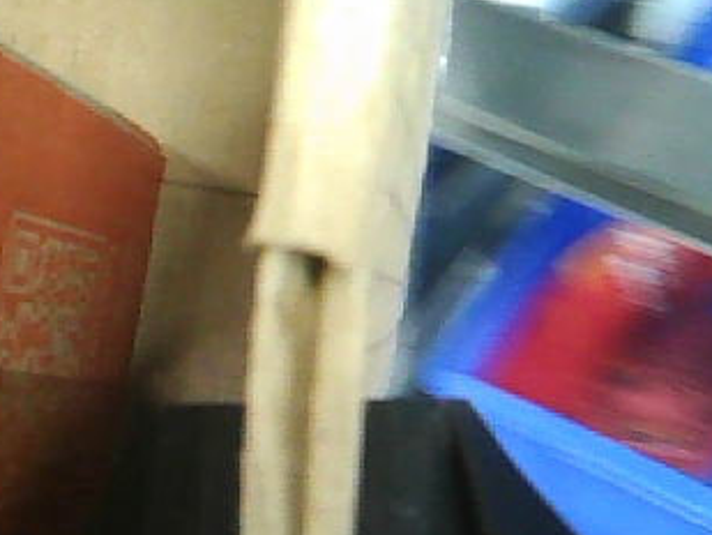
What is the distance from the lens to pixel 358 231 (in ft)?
0.271

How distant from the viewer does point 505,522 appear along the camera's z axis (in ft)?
0.297

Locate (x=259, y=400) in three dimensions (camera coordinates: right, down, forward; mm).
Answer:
(-7, 10, 84)

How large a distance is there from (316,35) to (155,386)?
0.141 m

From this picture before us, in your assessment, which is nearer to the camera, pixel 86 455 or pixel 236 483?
pixel 236 483

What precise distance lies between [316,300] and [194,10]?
19.5 cm

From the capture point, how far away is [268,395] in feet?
0.273

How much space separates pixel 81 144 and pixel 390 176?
71 millimetres

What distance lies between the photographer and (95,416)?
0.179 meters

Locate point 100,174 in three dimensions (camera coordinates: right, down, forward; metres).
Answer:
(-0.038, -0.014, 0.165)

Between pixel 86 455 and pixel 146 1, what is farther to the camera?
pixel 146 1

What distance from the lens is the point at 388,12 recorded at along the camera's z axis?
0.083 m

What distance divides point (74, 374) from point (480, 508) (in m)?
0.090

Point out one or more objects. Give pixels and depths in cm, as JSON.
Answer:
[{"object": "pale square code", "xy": [47, 291], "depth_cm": 15.1}]

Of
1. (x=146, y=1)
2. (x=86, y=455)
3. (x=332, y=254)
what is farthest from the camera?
(x=146, y=1)

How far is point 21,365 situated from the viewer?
146 mm

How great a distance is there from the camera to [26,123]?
138mm

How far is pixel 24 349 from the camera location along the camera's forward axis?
0.146m
